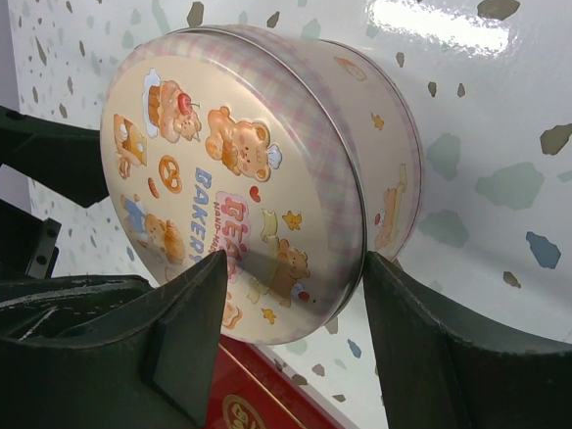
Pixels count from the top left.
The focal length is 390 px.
> Pixel x=32, y=212 nearer to the lens than pixel x=516, y=306? Return JSON.
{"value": false}
> Depth-wise, which is further back, pixel x=355, y=36 or pixel x=186, y=416? Return JSON.
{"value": "pixel x=355, y=36"}
> How far into the scene is pixel x=339, y=96, counting from the camera? Answer in cm. Return JSON.
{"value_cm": 13.0}
> What's the range from the camera to pixel x=441, y=98? Answer in cm. Return JSON.
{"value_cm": 15.7}
> What's the camera depth reading for pixel x=88, y=278? Answer in cm. Return JSON.
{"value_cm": 15.4}
> Work out how far pixel x=355, y=36 is from pixel x=32, y=212. Answer in cm. Return JSON.
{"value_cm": 57.2}
> Could you tell me how far apart pixel x=516, y=306 and pixel x=441, y=98 really are? Answer in cm. Return JSON.
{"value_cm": 9.2}
